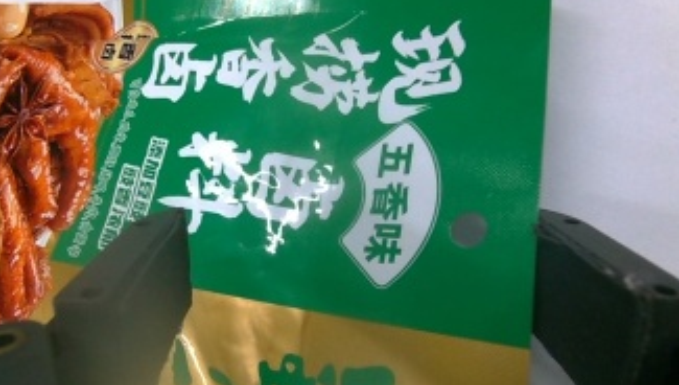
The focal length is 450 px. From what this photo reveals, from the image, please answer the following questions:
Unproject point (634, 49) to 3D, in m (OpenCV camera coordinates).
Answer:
(0.078, -0.038, 0.127)

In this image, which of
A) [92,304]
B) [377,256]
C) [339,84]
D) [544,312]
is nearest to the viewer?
[92,304]

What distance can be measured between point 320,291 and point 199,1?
0.111m

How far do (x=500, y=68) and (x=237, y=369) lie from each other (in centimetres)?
10.0

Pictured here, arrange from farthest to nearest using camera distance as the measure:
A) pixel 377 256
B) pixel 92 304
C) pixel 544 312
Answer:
pixel 377 256, pixel 544 312, pixel 92 304

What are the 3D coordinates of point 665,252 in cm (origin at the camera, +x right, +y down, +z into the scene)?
(7.6, 1.4, 11.0)

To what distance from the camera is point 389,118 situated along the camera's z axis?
4.83 inches

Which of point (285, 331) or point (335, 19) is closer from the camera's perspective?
point (285, 331)

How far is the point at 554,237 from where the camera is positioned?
0.273ft

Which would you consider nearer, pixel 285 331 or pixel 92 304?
pixel 92 304

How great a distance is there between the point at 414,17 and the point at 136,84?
0.091m

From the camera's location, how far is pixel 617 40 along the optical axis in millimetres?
129

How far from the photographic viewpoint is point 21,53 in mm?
167

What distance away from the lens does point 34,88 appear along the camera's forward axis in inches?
6.19

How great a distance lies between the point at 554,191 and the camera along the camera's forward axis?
12.0 centimetres

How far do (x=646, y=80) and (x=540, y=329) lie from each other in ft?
0.255

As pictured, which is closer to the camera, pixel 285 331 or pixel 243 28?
pixel 285 331

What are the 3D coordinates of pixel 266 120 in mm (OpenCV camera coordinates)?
(-21, -21, 132)

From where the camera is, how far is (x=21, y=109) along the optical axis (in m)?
0.155

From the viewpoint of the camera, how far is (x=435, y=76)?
0.122m

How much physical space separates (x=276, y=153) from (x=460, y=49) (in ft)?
0.185

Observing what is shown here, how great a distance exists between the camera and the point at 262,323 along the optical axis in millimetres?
113

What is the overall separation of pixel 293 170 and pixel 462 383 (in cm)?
6.7
